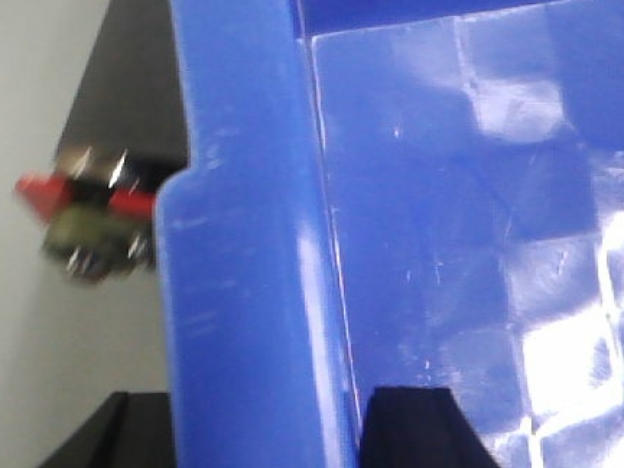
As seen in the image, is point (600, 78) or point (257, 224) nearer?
point (257, 224)

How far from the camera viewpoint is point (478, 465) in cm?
8.9

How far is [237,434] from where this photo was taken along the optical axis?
0.284 feet

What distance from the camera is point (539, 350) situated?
26.0 cm

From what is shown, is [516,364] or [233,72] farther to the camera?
[516,364]

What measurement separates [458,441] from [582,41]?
0.758 ft

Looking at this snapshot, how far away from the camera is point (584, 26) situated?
28.3 cm

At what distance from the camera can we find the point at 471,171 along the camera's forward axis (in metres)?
0.27

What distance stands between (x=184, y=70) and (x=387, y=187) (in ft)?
0.57

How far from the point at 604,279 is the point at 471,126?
0.240 ft

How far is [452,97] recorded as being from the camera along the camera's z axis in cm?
27.6

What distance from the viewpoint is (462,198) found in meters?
0.27

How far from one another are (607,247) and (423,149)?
0.246 feet

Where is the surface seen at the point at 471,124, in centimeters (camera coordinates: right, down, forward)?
(6.0, -4.1, 27.5)

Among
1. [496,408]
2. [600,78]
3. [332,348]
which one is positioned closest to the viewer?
[332,348]

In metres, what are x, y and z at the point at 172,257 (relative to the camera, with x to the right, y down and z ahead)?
(-0.018, 0.003, 0.092)

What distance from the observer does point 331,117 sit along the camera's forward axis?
27.2cm

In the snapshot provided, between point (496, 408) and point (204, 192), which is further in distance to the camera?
point (496, 408)

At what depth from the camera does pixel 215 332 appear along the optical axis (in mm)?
90

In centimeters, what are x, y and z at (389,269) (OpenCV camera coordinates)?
(2.8, 1.3, 26.1)

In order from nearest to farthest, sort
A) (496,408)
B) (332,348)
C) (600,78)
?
(332,348) < (496,408) < (600,78)

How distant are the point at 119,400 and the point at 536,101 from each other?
0.22 metres
